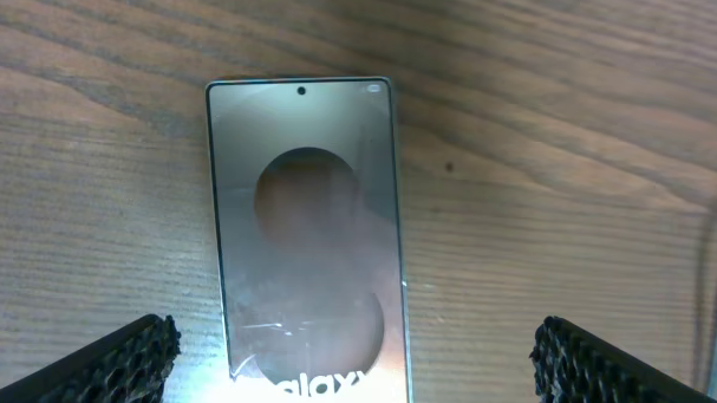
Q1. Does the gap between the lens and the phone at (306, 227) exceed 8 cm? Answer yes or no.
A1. Yes

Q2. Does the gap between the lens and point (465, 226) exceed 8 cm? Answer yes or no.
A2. Yes

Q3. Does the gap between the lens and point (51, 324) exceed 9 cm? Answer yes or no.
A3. Yes

